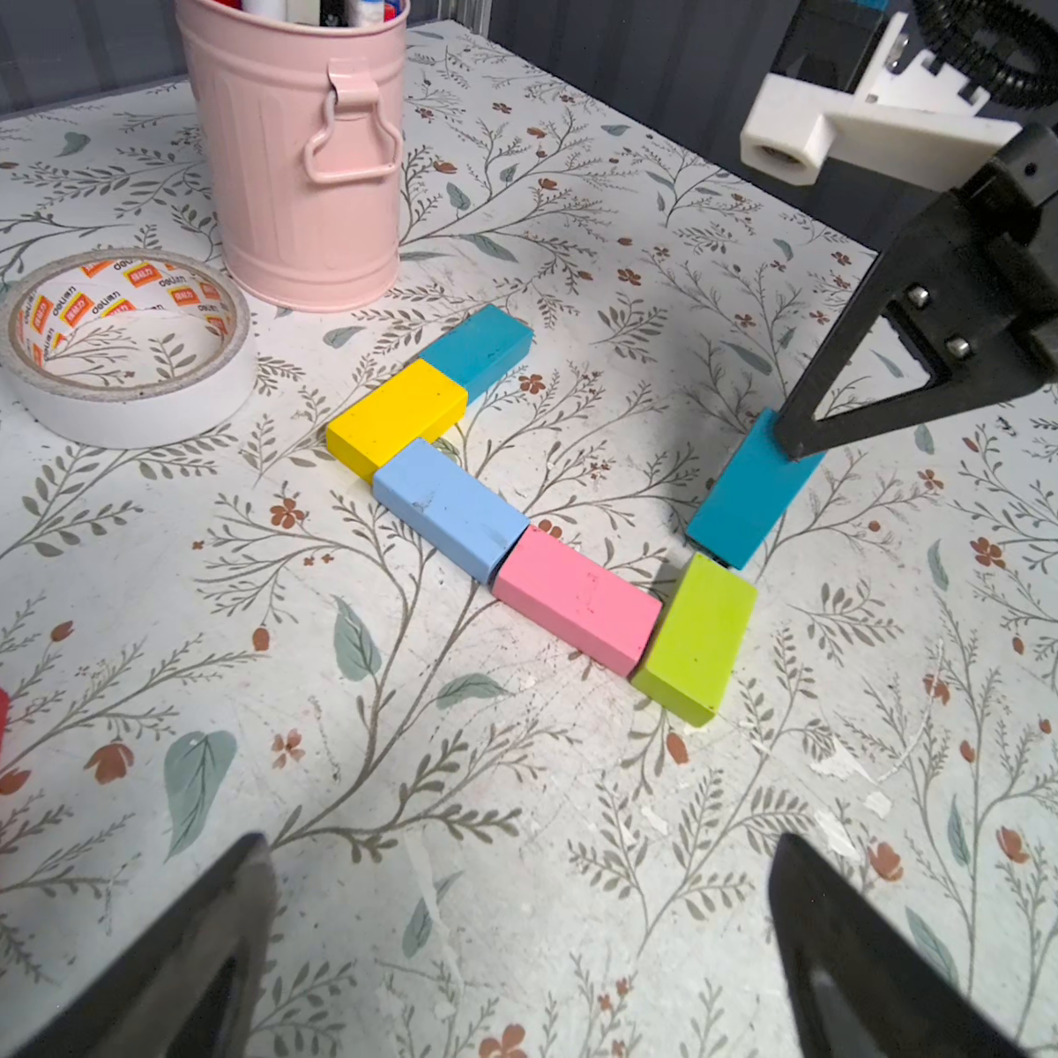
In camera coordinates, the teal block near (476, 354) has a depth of 292 mm.
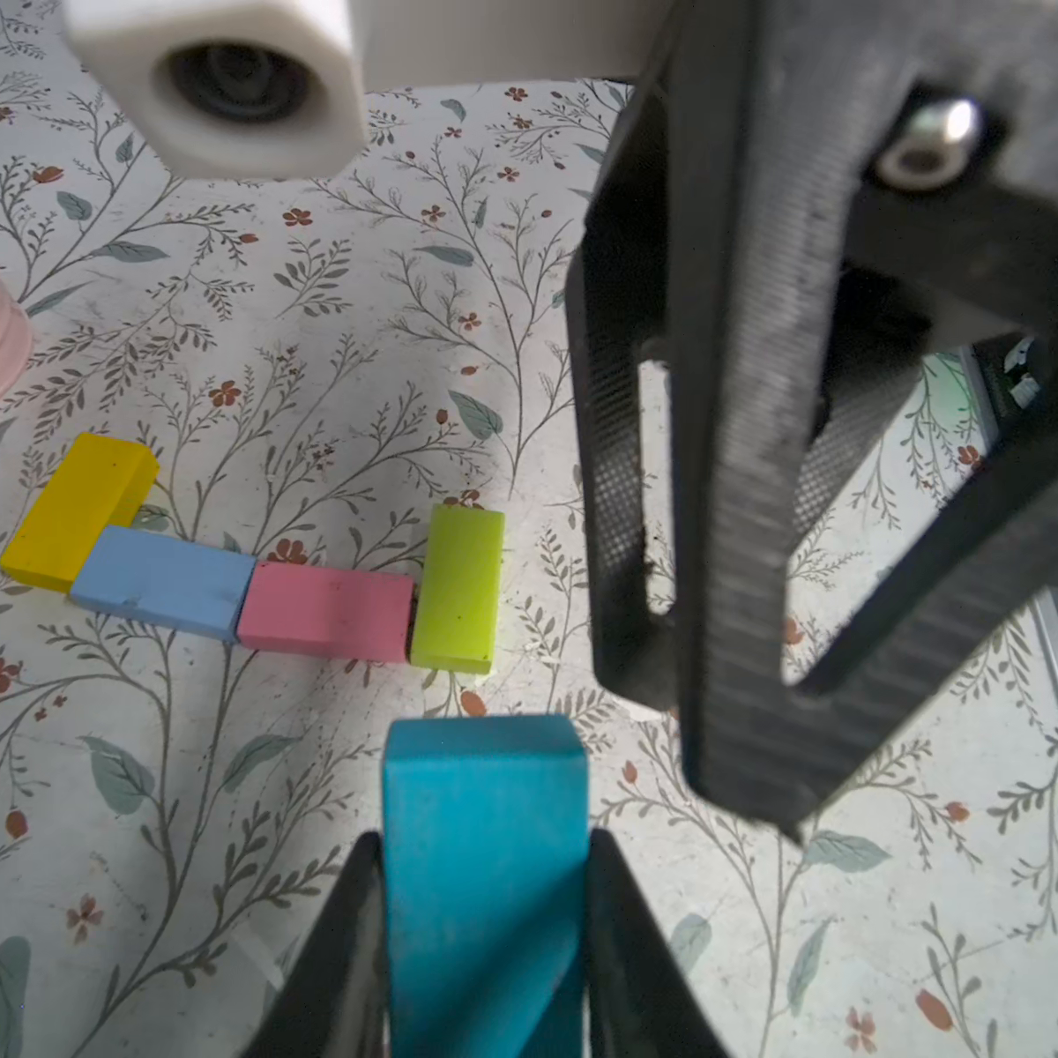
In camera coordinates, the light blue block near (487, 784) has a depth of 83 mm.
